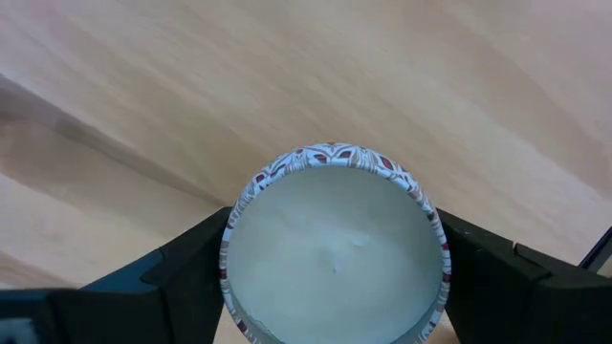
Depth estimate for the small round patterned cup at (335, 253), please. ~8.5 cm
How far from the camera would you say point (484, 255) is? ~7.2 cm
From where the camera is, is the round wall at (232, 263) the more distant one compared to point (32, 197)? no
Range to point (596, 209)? ~13.3 cm
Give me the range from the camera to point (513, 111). ~12.4 cm
